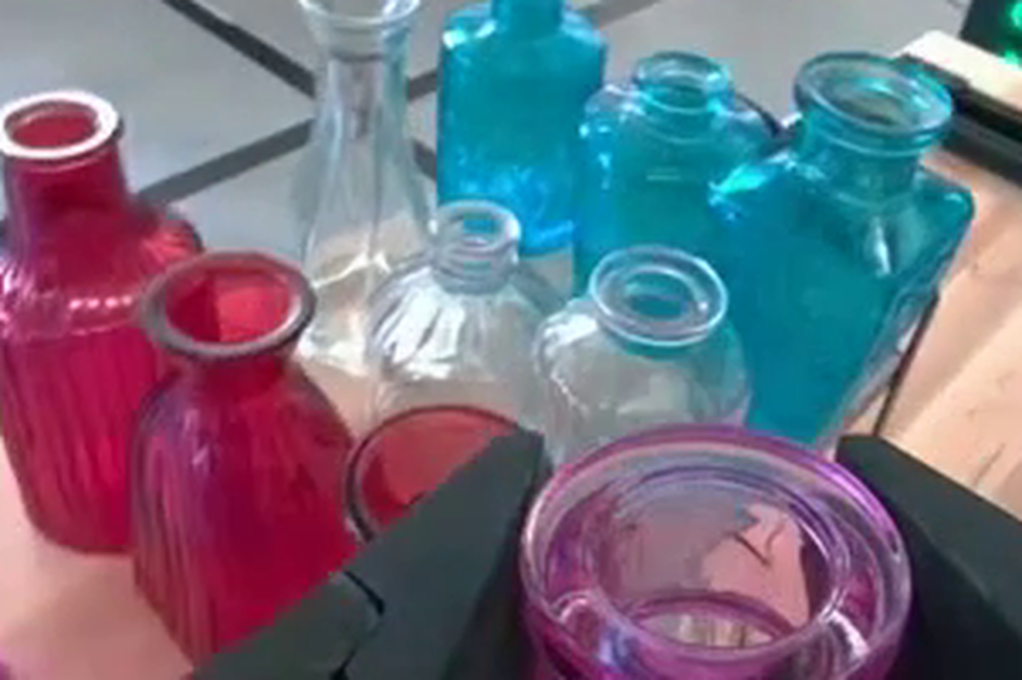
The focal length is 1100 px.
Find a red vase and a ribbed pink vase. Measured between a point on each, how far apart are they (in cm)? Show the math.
Red vase: pixel (62, 265), depth ~ 25.9 cm
Ribbed pink vase: pixel (715, 563), depth ~ 9.3 cm
Difference across the image ~ 14.1 cm
Depth difference = 25.9 - 9.3 = 16.6 cm
Distance = sqrt(difference across the image**2 + depth difference**2) = sqrt(14.1**2 + 16.6**2) = 21.8 cm
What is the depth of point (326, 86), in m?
0.33
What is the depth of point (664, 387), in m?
0.28
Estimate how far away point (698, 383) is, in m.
0.29
